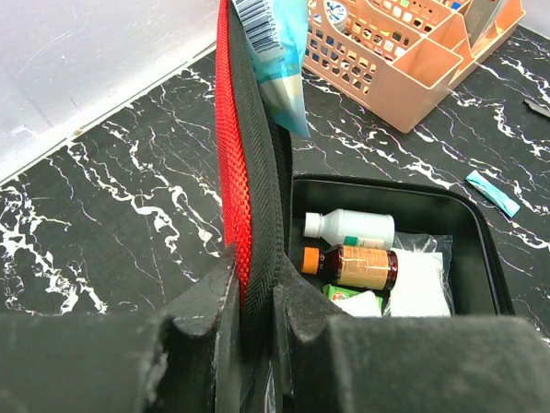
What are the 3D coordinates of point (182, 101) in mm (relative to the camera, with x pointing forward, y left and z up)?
(557, 143, 163)

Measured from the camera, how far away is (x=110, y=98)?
545 mm

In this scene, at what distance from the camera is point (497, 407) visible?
3.0cm

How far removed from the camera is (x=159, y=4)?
0.52 m

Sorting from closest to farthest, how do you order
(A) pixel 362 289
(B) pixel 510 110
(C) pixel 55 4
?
(A) pixel 362 289, (C) pixel 55 4, (B) pixel 510 110

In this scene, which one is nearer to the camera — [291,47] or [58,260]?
[291,47]

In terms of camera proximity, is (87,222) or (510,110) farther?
(510,110)

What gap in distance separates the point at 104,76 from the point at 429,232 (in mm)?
497

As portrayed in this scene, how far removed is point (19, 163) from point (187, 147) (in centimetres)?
23.6

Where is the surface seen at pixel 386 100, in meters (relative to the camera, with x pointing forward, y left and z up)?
(0.522, -0.159, 0.151)

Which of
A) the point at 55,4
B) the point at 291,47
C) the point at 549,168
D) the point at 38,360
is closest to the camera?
the point at 38,360

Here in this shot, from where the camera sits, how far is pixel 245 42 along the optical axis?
131 millimetres

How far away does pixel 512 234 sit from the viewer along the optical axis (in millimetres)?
467

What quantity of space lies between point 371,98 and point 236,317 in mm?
504

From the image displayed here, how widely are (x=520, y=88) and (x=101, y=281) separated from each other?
68.4 centimetres

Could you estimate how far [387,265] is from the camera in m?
0.39

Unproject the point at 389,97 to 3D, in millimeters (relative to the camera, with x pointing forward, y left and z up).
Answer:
(515, -161, 154)

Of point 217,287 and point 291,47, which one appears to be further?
point 291,47

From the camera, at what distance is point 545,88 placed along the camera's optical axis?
0.59m

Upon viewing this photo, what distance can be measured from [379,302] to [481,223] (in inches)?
5.12

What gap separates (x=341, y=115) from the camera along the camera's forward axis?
1.813ft

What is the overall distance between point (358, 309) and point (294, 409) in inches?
12.42

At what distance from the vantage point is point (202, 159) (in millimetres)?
506
